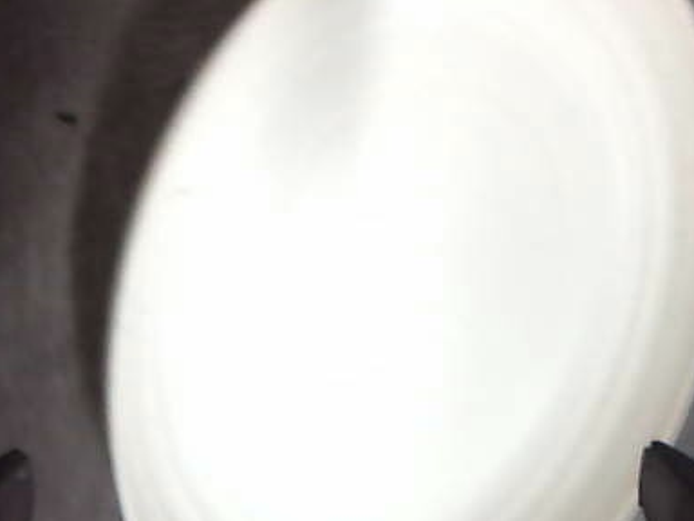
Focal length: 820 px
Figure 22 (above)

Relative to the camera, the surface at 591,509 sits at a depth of 27.6 cm.
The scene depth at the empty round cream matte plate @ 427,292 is 22.5 cm.
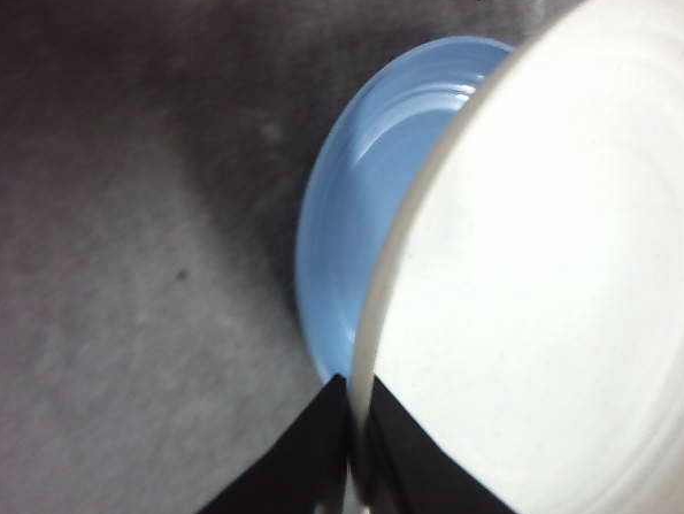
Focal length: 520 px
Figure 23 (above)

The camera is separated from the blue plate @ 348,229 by 23.7 cm.
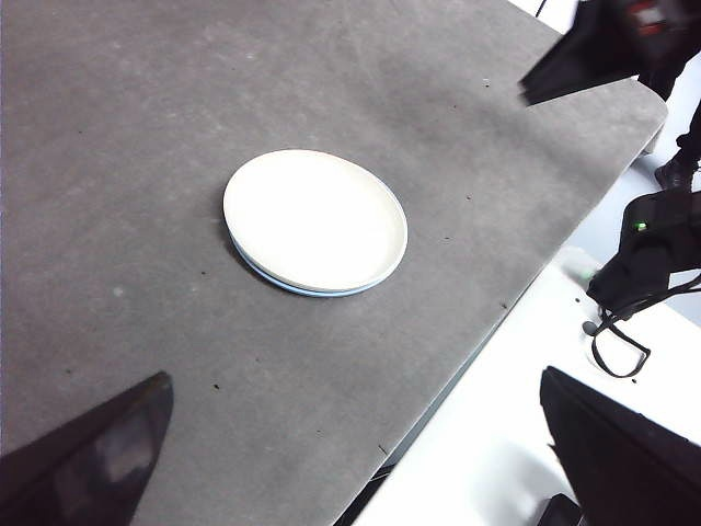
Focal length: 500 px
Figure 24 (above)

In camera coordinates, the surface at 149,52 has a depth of 68.5 cm.
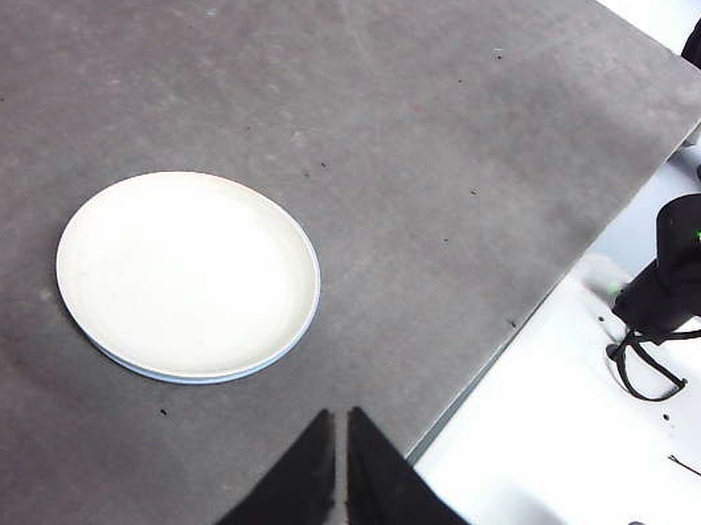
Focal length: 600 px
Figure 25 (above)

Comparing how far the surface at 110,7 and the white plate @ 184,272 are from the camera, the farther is the surface at 110,7.
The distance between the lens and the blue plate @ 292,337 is 48.8 cm.
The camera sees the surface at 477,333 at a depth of 55.1 cm.
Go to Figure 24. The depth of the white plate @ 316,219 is 56.6 cm.
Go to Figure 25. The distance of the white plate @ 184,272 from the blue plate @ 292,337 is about 11.1 cm.
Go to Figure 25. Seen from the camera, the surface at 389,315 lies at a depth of 53.8 cm.
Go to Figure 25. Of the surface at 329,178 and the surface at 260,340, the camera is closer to the surface at 260,340.
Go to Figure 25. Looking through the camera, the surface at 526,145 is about 72.4 cm away.
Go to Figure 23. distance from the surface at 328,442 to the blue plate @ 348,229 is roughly 15.2 cm
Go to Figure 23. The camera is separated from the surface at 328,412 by 10.2 cm.
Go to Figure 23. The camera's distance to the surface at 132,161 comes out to 19.7 cm.
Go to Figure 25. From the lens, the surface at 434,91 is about 74.1 cm away.
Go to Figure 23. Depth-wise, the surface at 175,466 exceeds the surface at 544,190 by 6.1 cm.
